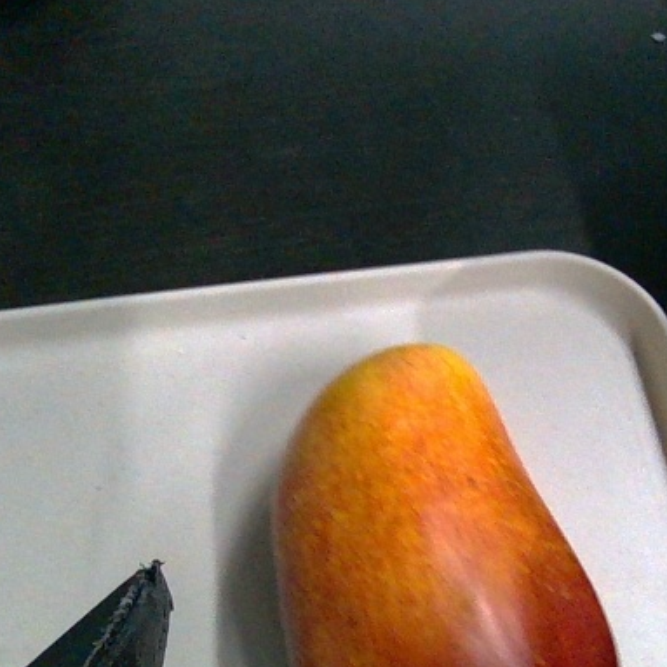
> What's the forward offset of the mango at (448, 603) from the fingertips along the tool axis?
Approximately 0.4 inches.
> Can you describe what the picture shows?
A red and yellow mango lies on a pale tray with rounded corners, set on a dark surface, with a dark gripper tip at the lower left.
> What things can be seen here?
A mango, a white tray, a dark surface and a dark gripper tip
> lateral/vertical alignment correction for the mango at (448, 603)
Right: 0.1 inches, down: 0.5 inches.
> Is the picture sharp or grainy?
Somewhat grainy and slightly blurry
